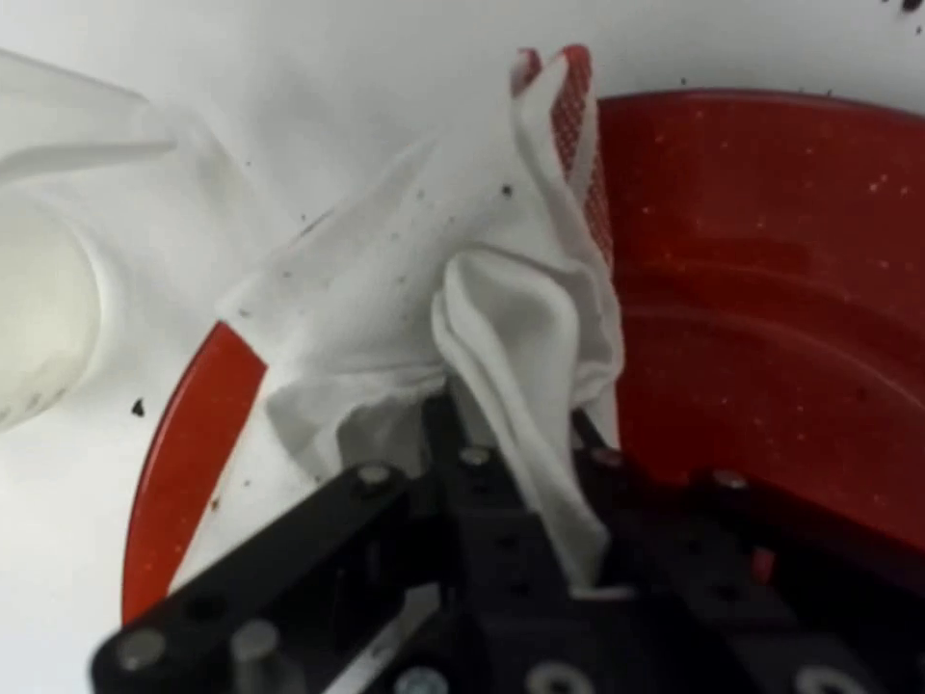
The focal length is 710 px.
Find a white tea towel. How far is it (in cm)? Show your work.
Pixel: (444, 278)
Opposite edges: (222, 315), (619, 314)
Size in pixels = √((619 - 222)² + (315 - 314)²) = 397 px
Physical size ≈ 8.9 cm
Depth = focal length × physical size / size in pixels = 710 × 8.9 / 397 = 15.9 cm
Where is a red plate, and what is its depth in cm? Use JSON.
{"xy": [795, 203], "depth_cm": 14.7}
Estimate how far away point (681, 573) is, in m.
0.093
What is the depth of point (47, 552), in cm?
22.5
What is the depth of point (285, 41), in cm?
18.7
